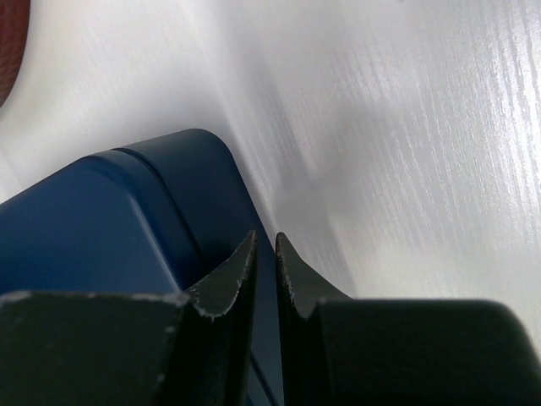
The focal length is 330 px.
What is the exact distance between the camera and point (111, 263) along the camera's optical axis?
12.6 centimetres

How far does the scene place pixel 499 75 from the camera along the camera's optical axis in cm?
11.7

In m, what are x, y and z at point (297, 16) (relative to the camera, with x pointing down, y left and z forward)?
(-0.076, -0.010, 0.135)

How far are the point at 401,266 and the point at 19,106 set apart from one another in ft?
0.831

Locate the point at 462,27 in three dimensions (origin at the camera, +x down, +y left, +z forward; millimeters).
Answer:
(-62, -68, 116)

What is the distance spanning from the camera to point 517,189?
12.6 cm

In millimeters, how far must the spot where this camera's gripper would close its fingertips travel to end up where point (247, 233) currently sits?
12

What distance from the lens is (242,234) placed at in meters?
0.153

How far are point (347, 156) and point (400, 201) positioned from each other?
1.21 inches

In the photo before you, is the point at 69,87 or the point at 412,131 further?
the point at 69,87

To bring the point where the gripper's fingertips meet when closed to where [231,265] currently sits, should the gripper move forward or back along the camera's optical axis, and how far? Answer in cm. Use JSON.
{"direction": "back", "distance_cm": 4.1}

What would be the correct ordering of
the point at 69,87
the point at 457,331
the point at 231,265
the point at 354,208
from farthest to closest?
the point at 69,87 → the point at 354,208 → the point at 231,265 → the point at 457,331

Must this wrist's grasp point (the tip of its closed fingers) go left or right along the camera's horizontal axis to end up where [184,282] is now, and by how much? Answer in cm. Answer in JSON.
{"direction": "left", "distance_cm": 2.9}

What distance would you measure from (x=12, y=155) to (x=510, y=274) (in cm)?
31.0

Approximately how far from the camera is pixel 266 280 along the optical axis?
16.0 centimetres

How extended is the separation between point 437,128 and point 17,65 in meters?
0.235

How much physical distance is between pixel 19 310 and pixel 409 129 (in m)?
0.135

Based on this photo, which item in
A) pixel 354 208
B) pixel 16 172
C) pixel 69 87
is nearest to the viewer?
pixel 354 208

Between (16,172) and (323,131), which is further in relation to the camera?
(16,172)

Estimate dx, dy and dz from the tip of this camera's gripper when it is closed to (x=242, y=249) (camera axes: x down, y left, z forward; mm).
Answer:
(0, 8, -24)

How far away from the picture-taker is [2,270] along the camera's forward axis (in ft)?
0.512

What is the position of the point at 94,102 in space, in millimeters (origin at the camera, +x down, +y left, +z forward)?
(-58, 103, 191)

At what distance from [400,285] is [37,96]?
240 mm

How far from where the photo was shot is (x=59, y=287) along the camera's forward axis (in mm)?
145

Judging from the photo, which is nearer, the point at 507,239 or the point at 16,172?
the point at 507,239

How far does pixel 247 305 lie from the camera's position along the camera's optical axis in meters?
0.095

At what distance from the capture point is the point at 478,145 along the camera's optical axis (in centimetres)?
12.6
